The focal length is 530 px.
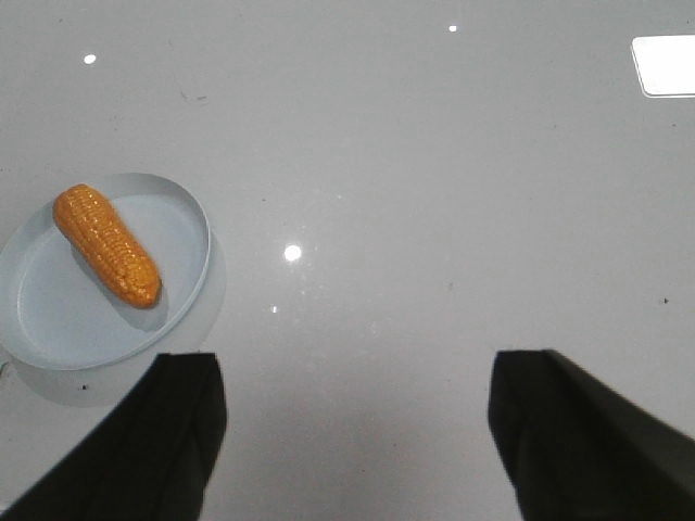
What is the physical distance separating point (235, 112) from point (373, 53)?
0.512 ft

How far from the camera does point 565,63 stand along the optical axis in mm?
519

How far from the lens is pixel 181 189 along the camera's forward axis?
0.48 meters

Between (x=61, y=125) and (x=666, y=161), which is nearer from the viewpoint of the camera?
(x=666, y=161)

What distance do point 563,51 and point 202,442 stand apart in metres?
0.54

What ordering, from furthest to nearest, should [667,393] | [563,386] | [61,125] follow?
[61,125]
[667,393]
[563,386]

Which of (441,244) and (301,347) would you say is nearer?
(301,347)

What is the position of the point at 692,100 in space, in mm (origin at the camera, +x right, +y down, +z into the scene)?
(309, -131, 478)

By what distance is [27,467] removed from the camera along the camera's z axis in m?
0.38

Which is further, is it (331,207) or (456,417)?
(331,207)

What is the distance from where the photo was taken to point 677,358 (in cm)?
36.6

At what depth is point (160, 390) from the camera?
3.82 inches

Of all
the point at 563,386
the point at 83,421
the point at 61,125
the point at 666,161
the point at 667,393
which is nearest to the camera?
the point at 563,386

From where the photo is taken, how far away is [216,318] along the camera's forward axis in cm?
42.4

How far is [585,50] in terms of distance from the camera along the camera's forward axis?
524mm

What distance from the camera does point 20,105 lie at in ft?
1.92

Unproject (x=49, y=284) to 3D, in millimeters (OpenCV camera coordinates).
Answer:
(-249, 31, 456)

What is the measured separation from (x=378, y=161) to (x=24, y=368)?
1.102 ft

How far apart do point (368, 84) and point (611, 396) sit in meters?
0.49

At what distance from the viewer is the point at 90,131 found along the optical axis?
54.9 centimetres

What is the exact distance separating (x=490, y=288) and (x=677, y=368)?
0.431ft

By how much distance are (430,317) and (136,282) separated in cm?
22.7

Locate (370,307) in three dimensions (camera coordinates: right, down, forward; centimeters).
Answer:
(2.1, 4.6, 41.2)
